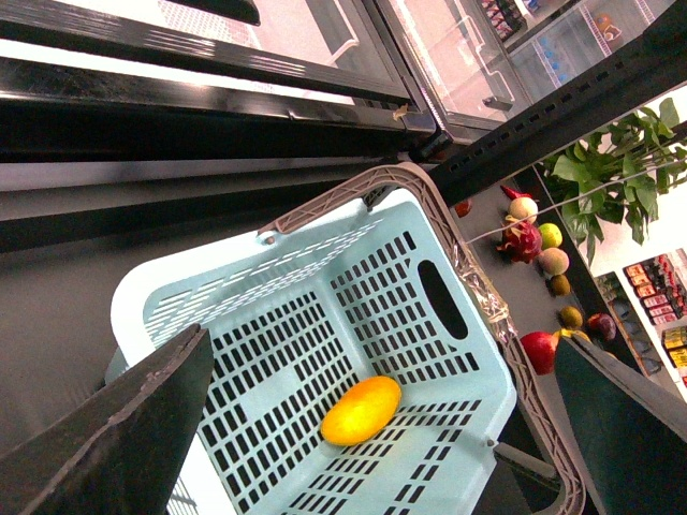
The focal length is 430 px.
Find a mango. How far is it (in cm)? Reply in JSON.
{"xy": [363, 411], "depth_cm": 51.9}
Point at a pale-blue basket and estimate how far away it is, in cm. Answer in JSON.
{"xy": [450, 365], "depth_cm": 54.8}
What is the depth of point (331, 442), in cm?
51.4
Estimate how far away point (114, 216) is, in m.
0.443
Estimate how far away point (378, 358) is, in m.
0.605
